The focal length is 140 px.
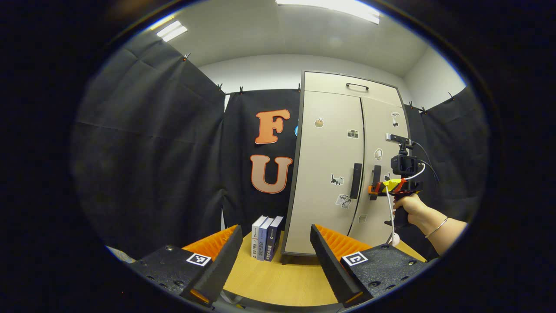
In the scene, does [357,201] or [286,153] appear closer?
[357,201]

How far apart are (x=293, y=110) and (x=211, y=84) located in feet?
2.351

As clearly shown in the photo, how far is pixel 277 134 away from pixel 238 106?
0.499 meters

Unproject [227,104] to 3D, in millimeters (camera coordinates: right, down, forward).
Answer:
(-465, -579, 1162)

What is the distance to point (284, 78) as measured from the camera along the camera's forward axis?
128.4 centimetres

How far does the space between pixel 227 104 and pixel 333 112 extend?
1.030m

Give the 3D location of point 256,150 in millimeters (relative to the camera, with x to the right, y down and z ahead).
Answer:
(-159, -72, 1080)

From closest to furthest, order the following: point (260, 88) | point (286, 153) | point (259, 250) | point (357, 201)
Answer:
point (357, 201) → point (259, 250) → point (286, 153) → point (260, 88)

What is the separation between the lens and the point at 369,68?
46.73 inches

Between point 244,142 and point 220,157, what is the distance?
24.3cm

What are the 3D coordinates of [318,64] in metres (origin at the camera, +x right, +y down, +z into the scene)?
(0.521, -1.324, 1.303)

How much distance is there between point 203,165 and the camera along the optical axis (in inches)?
35.83

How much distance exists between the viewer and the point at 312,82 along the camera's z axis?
1.766ft

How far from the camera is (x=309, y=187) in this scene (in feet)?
1.649

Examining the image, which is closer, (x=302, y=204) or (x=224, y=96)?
(x=302, y=204)

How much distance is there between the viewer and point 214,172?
100.8 cm

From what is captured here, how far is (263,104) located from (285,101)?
0.641 ft

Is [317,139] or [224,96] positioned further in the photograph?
[224,96]

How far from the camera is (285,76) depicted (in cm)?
129.6

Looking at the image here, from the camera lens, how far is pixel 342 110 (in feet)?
1.649

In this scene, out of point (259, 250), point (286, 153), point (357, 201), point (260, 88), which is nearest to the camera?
point (357, 201)

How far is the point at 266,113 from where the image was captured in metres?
1.076

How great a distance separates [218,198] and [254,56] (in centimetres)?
204.2
